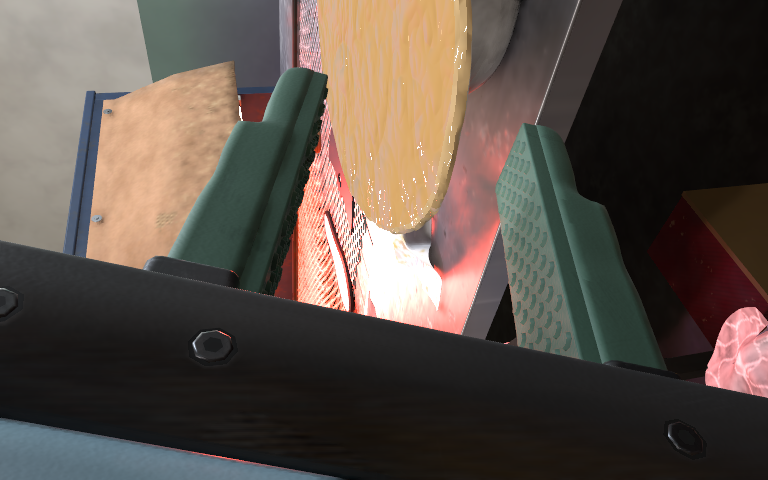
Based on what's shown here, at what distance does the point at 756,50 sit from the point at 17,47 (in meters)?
2.015

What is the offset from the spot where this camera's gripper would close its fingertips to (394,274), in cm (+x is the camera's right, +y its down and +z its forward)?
(0.4, 6.5, 53.0)

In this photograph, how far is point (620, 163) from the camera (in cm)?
148.7

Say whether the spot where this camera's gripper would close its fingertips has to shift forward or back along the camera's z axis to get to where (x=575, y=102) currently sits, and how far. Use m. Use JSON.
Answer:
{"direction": "forward", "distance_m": 0.185}

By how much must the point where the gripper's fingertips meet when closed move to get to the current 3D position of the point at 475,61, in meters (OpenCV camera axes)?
(0.044, -0.076, 0.198)

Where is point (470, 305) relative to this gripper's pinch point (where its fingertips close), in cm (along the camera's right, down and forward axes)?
(5.8, 7.6, 31.3)

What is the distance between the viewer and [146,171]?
3.800 ft

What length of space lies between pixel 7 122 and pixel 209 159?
1.385 m

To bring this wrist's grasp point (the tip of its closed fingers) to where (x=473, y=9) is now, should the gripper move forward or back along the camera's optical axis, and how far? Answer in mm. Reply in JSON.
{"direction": "forward", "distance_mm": 172}

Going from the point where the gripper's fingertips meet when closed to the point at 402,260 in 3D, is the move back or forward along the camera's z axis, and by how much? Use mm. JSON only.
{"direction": "forward", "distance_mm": 460}

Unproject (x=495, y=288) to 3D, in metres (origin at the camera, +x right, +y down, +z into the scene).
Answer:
(0.083, 0.036, 0.452)

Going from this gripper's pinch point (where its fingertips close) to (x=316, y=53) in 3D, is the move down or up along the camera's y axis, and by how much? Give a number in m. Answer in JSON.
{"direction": "up", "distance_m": 0.313}

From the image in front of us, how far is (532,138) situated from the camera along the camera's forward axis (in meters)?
0.140

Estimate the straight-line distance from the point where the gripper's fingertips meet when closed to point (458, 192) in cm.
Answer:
31.8

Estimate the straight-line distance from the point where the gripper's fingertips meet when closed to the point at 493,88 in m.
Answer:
0.254

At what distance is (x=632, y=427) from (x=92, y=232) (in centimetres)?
116.3

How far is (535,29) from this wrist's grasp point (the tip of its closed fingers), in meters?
0.212

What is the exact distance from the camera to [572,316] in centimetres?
9.6

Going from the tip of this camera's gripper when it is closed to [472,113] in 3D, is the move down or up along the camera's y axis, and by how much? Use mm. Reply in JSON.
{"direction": "up", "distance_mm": 62}

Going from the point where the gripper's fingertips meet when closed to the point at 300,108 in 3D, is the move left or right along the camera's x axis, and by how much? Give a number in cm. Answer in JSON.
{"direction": "left", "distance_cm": 2.5}
